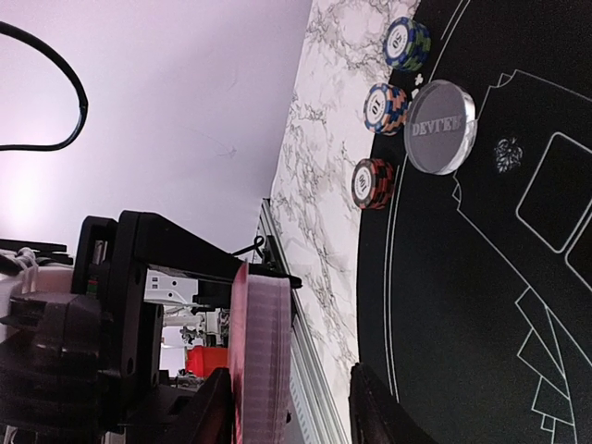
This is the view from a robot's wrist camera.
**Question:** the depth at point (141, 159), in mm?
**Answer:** 611 mm.

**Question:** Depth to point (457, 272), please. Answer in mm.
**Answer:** 166 mm.

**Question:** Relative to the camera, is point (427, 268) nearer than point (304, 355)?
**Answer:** Yes.

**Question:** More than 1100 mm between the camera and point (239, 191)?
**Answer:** No.

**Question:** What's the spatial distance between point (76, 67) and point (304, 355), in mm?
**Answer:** 635 mm.

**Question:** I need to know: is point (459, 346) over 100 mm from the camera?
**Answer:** Yes.

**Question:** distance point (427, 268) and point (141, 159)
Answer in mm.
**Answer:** 598 mm.

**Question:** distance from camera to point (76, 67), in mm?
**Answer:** 465 mm.

